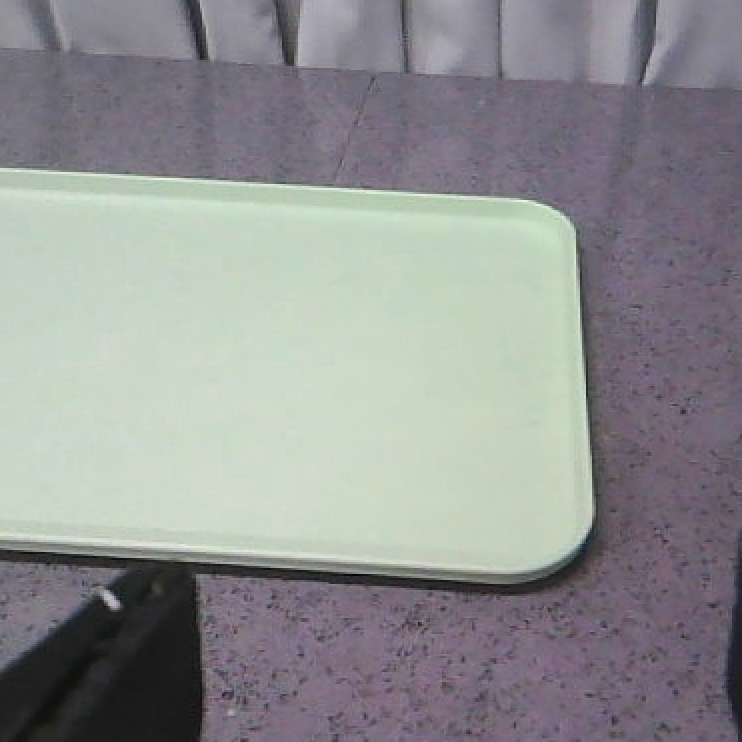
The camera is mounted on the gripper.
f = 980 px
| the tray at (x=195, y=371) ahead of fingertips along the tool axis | 298 millimetres |
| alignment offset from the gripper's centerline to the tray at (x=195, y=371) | 111 millimetres left, 84 millimetres down |
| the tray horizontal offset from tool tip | 111 millimetres left |
